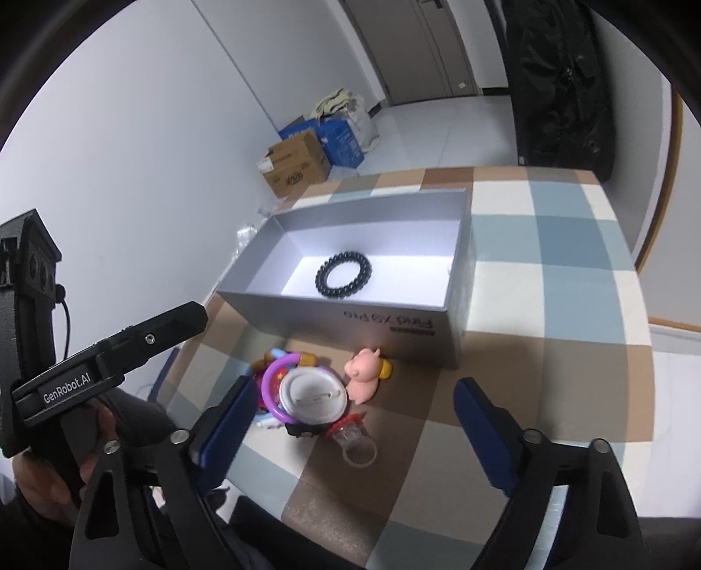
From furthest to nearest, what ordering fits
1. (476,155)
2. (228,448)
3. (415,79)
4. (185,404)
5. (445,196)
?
(415,79) → (476,155) → (185,404) → (445,196) → (228,448)

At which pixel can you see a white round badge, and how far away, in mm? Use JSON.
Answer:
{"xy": [313, 395], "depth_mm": 157}

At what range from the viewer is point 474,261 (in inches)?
7.32

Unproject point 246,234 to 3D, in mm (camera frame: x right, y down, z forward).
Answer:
(-478, -305, 1071)

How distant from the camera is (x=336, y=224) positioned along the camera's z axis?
229mm

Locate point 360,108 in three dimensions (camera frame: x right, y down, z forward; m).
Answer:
(0.018, -1.156, 1.286)

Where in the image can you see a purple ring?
(272, 382)

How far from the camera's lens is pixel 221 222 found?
102.7 cm

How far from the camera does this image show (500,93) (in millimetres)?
1507

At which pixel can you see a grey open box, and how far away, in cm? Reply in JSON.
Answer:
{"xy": [351, 316], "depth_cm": 14.5}

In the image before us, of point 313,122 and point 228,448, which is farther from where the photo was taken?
point 313,122

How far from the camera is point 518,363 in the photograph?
140mm

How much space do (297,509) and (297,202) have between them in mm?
386

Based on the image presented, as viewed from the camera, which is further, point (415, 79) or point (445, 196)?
point (415, 79)

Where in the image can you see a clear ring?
(359, 450)

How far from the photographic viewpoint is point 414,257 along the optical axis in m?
0.22

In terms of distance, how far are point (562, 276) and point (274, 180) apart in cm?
122.0

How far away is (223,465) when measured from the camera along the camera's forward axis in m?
0.07

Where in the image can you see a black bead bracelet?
(343, 274)

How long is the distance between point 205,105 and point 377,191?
110.8 cm

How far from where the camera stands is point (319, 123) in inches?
45.75

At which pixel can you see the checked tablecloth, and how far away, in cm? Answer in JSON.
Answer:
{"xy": [547, 280], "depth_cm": 16.1}

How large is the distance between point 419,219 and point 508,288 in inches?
3.30
